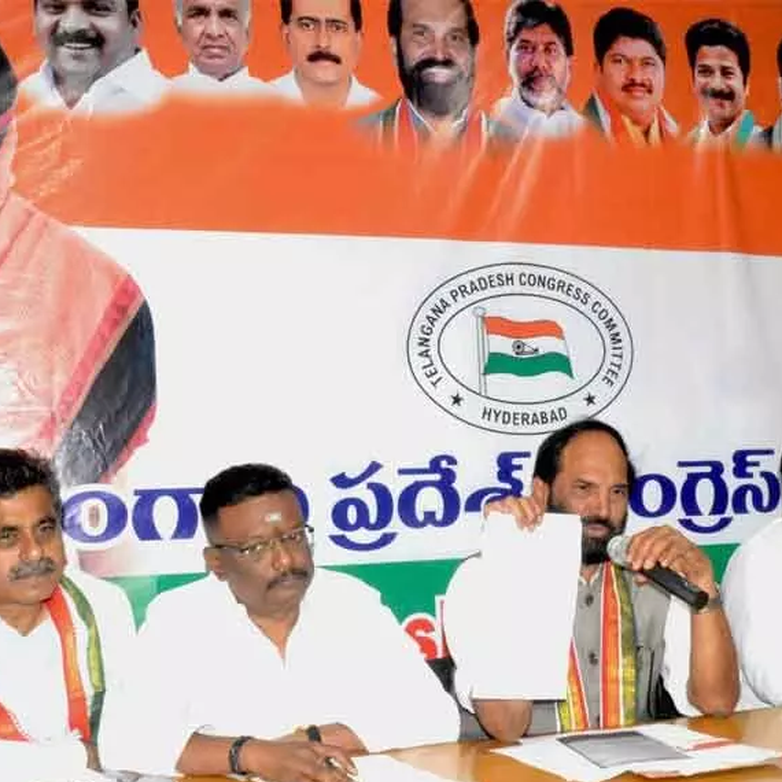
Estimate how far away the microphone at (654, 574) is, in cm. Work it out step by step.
Edges: (608, 540), (703, 608)
Physical size parallel to the image plane ≈ 28.8 cm
Apparent size = sqrt((703 - 608)^2 + (608 - 540)^2) = 117 px
Focal length ≈ 1160 px
Depth = focal length * physical size / apparent size = 1160 * 28.8 / 117 = 285.5 cm
